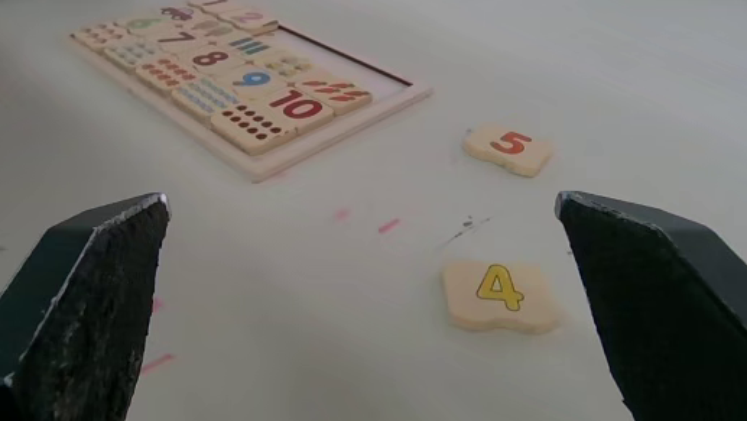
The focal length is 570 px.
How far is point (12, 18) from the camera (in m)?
0.384
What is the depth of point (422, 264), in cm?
20.7
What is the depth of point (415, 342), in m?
0.178
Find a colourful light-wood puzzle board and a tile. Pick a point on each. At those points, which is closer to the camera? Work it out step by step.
Colourful light-wood puzzle board: pixel (266, 96), depth ≈ 29.4 cm
Tile: pixel (490, 295), depth ≈ 19.1 cm
Depths: 19.1 < 29.4
Closer to the camera: tile
